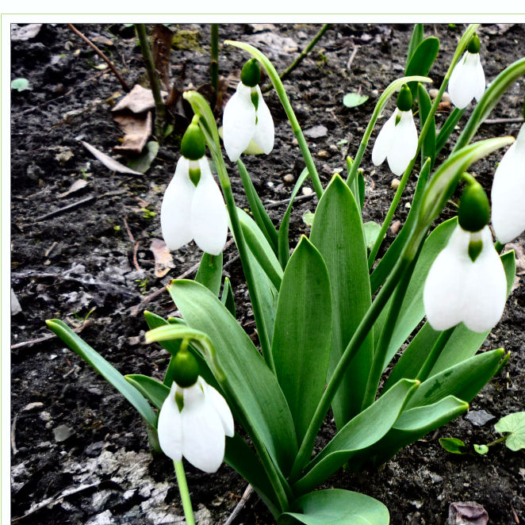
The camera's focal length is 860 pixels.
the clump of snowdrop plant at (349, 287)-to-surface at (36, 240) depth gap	10.4 centimetres
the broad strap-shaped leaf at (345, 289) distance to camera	27.7 centimetres
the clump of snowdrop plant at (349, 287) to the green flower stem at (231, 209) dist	5.6 centimetres
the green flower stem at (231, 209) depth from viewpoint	23.5 centimetres
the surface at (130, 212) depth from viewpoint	39.8 centimetres
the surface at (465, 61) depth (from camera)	29.0 centimetres
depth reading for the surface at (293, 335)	26.6 centimetres
